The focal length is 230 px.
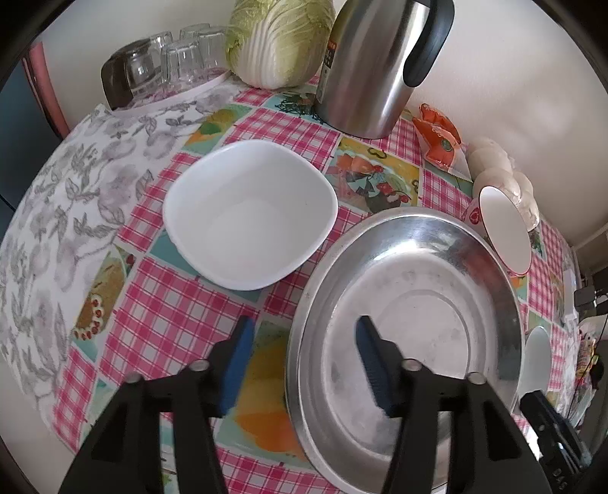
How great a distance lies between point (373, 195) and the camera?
24.1 centimetres

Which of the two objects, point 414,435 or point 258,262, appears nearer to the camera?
point 414,435

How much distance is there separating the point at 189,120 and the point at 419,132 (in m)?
0.336

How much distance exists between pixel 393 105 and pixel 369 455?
36.9 cm

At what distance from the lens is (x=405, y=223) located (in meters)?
0.168

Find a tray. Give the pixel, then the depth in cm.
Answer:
(172, 93), 26.4 cm

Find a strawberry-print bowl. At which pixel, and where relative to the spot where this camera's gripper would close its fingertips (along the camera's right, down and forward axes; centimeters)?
(501, 231), offset (26.2, -7.3, 9.3)

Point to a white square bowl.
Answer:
[250, 212]

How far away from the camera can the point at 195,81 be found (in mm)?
266

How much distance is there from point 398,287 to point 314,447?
0.134 meters

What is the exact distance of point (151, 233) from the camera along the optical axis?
0.190 m

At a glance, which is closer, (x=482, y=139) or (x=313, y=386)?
(x=313, y=386)

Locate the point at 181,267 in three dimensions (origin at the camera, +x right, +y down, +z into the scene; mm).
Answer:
(-106, 5, 185)

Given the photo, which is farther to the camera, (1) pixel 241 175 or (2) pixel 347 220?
(2) pixel 347 220

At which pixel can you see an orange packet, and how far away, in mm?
(436,137), 255 mm

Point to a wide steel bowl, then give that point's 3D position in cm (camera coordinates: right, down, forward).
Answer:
[436,274], at (12.2, 1.2, 18.8)

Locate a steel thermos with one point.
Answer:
(372, 64)

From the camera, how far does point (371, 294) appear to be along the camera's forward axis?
0.171m

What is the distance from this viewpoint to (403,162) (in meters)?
0.274

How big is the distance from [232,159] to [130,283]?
144 millimetres

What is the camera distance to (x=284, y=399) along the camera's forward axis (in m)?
0.160

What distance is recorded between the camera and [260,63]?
22.6 centimetres

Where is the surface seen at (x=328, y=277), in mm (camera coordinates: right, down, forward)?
(16, 10, 141)
